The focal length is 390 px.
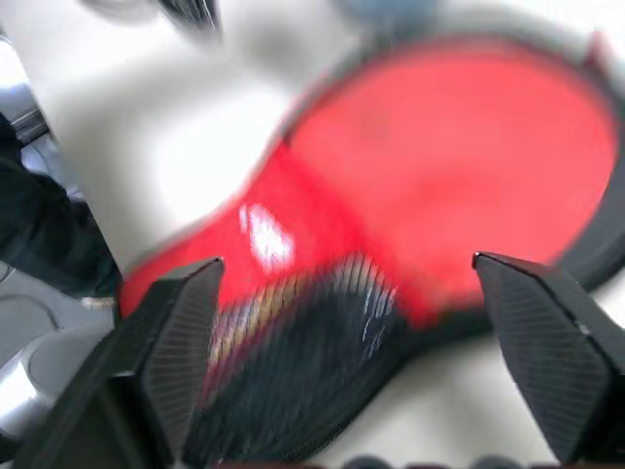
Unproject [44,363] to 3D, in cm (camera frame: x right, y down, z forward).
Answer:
(-22.9, 11.2, 32.9)

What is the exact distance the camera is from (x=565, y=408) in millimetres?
68

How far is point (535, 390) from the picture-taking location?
0.077 meters

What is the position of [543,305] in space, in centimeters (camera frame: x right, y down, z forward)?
(4.5, 1.4, 7.3)

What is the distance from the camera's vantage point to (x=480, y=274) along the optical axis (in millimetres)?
104

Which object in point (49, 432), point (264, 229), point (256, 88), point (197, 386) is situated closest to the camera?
point (49, 432)

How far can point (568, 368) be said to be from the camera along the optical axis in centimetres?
6.6

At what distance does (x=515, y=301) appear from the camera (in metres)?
0.085

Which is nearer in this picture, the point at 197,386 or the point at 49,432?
the point at 49,432

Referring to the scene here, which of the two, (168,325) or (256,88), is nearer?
(168,325)

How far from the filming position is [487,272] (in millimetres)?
100

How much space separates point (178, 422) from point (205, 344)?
0.89 inches

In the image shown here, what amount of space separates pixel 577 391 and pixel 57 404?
82mm

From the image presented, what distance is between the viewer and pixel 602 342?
0.061 m

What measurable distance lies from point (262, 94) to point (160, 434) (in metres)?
0.262

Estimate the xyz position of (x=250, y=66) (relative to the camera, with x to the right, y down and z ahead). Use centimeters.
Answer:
(-4.5, -13.2, 30.0)

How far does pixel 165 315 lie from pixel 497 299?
0.252 feet

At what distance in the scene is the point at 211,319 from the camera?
9.9 centimetres

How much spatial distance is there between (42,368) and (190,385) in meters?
0.332

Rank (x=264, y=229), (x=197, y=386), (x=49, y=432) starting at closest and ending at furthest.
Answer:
(x=49, y=432) < (x=197, y=386) < (x=264, y=229)

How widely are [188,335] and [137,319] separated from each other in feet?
0.042

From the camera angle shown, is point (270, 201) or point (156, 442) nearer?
point (156, 442)

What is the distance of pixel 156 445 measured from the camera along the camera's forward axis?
0.213 ft
